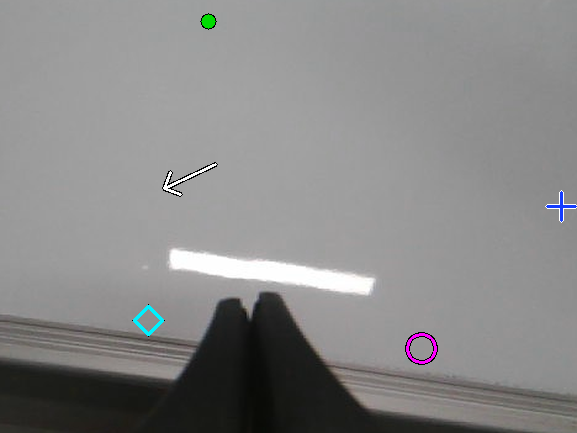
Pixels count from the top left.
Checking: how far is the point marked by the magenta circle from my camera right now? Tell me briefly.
Roughly 282 millimeters from the viewpoint.
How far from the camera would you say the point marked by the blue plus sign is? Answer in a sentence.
It's roughly 296 millimeters from the lens.
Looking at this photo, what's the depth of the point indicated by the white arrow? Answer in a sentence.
The depth is 273 millimeters.
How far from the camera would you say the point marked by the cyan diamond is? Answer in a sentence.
It's 265 millimeters away.
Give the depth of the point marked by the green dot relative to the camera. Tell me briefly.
Around 282 millimeters.
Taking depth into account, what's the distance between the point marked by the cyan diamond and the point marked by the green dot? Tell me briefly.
Around 142 millimeters, point to point.
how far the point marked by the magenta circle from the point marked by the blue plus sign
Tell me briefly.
Estimated: 95 millimeters.
